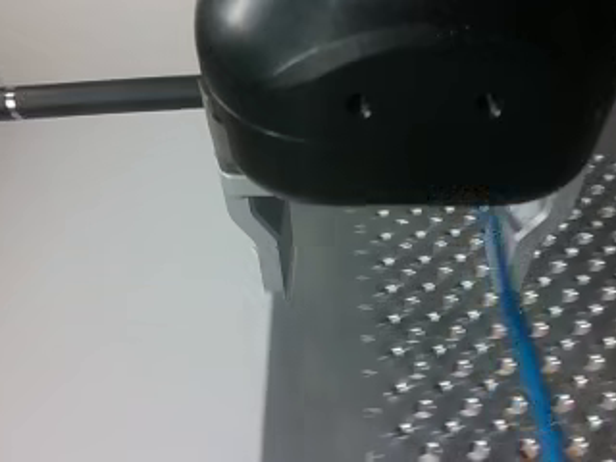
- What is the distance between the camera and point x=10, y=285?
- Approximately 35.6 cm
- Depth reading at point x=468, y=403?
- Approximately 25.3 cm
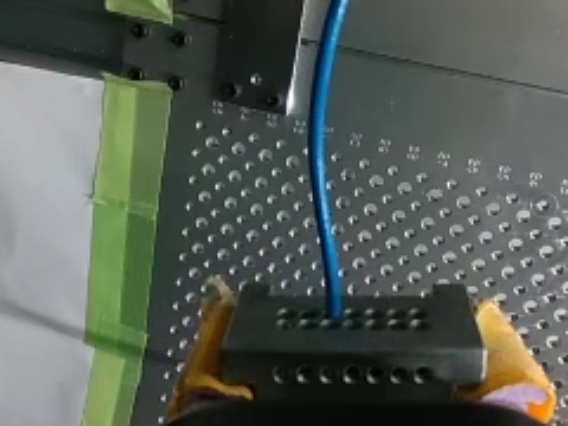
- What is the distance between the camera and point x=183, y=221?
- Approximately 52.8 cm
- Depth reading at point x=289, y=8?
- Approximately 46.2 cm
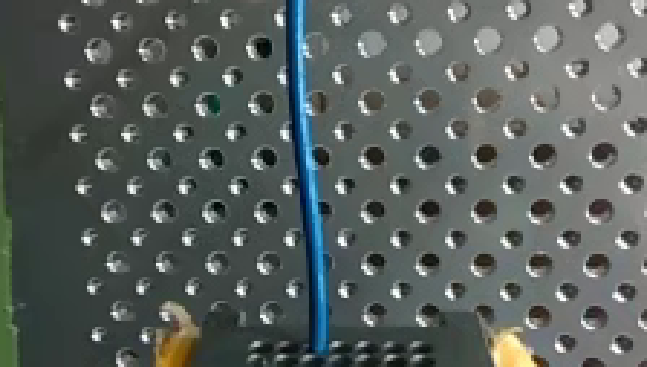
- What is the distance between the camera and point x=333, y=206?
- Approximately 32.0 cm
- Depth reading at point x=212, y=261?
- Approximately 33.3 cm
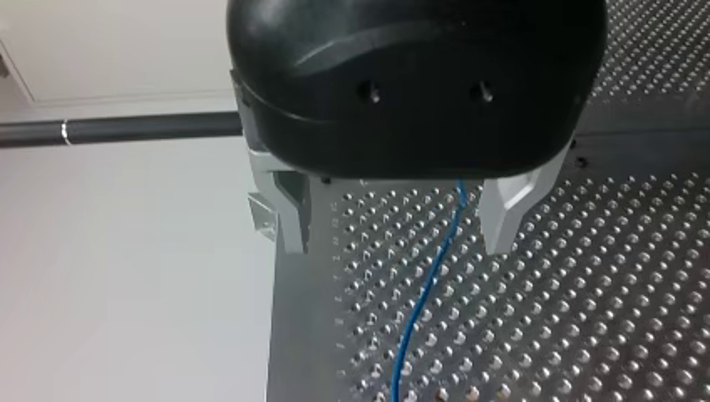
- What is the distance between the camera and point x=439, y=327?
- Approximately 36.6 cm
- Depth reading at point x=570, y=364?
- Approximately 34.0 cm
